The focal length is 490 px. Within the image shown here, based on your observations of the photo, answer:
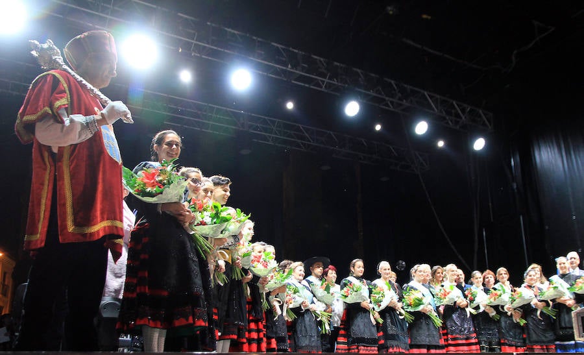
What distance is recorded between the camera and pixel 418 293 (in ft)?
20.3

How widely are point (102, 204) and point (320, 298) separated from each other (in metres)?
4.68

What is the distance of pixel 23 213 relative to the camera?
315 inches

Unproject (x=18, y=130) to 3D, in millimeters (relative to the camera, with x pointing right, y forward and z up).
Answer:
(-1112, 1995, 190)

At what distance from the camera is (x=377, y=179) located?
12453mm

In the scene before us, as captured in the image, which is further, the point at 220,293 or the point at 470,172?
the point at 470,172

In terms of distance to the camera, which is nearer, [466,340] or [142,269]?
[142,269]

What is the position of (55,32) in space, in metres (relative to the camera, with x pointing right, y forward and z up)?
(-3.25, 6.75, 1.99)

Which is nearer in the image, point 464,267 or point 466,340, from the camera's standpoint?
point 466,340

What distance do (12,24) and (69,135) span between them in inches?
222

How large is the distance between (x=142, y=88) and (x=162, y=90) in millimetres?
671

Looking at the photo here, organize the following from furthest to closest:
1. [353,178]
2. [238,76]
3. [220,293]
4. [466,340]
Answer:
[353,178]
[238,76]
[466,340]
[220,293]

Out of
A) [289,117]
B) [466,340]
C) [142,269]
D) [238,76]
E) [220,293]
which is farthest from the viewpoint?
[289,117]

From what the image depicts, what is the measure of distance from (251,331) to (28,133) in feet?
9.74

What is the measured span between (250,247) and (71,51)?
7.68ft

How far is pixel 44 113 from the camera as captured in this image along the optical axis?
6.28 ft

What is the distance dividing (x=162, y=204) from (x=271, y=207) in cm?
828

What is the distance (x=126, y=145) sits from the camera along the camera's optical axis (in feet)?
29.1

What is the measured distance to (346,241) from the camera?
11727 millimetres

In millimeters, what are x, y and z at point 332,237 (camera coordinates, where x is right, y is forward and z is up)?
(955, 11555, -1421)

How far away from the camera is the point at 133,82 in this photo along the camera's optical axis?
25.2 ft

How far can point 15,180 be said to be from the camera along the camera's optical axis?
26.7 ft

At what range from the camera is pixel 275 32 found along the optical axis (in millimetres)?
7762
